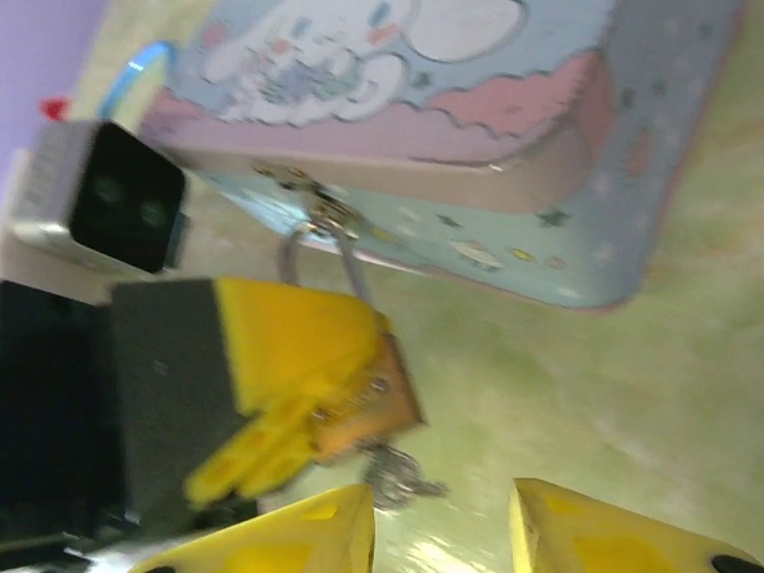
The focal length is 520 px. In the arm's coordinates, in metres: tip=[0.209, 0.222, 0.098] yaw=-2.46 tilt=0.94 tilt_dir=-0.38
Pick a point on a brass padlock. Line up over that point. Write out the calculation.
Brass padlock: pixel (363, 404)
Spot straight below the gripper: (599, 495)
Offset right in the picture ≈ -0.033 m
Offset up in the picture ≈ 0.023 m
Picture right, in the arm's axes = (cos(yaw), sin(yaw)) = (cos(-2.46), sin(-2.46)) = (-0.777, -0.630)
Picture up, in the arm's axes = (-sin(yaw), cos(yaw)) = (0.630, -0.777)
Move = offset right · picture right + offset up · picture up = -0.033 · (-0.777, -0.630) + 0.023 · (0.630, -0.777) = (0.040, 0.003) m
Target = tip + move = (0.209, 0.222) + (0.040, 0.003) = (0.249, 0.225) m
Length of the move = √(0.040² + 0.003²) = 0.040 m
Lined up before the move (within 0.02 m)? 0.040 ≥ 0.02, so no
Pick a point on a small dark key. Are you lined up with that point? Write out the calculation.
Small dark key: pixel (397, 478)
Spot straight below the gripper: (599, 495)
Offset right in the picture ≈ -0.030 m
Offset up in the picture ≈ 0.005 m
Picture right, in the arm's axes = (cos(yaw), sin(yaw)) = (cos(-2.46), sin(-2.46)) = (-0.777, -0.630)
Picture up, in the arm's axes = (-sin(yaw), cos(yaw)) = (0.630, -0.777)
Move = offset right · picture right + offset up · picture up = -0.030 · (-0.777, -0.630) + 0.005 · (0.630, -0.777) = (0.026, 0.015) m
Target = tip + move = (0.209, 0.222) + (0.026, 0.015) = (0.235, 0.237) m
Length of the move = √(0.026² + 0.015²) = 0.030 m
Lined up (within 0.02 m)? 0.030 ≥ 0.02, so no
